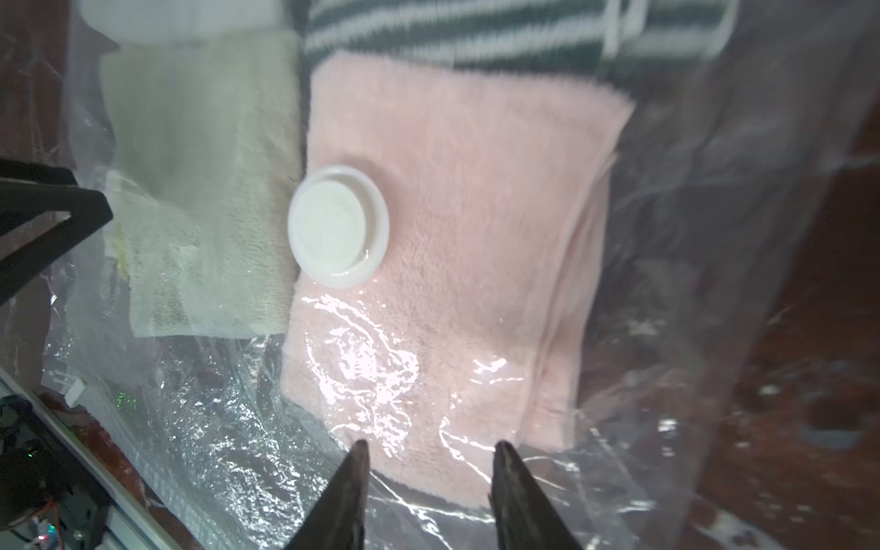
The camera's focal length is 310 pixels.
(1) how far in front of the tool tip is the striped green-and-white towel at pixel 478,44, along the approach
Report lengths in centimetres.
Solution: Still 12.2 centimetres.
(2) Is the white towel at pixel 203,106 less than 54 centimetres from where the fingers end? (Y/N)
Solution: Y
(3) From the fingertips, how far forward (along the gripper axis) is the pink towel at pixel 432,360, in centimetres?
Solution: About 5.3 centimetres, forward only.
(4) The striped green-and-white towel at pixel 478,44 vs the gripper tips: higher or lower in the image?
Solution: The striped green-and-white towel at pixel 478,44 is higher in the image.
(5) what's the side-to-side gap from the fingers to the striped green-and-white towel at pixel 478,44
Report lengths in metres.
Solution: Close to 0.022 metres to the right.
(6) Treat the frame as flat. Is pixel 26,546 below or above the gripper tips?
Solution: Pixel 26,546 appears below the gripper tips in the frame.
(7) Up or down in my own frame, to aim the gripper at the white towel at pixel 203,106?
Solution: You'd move up.
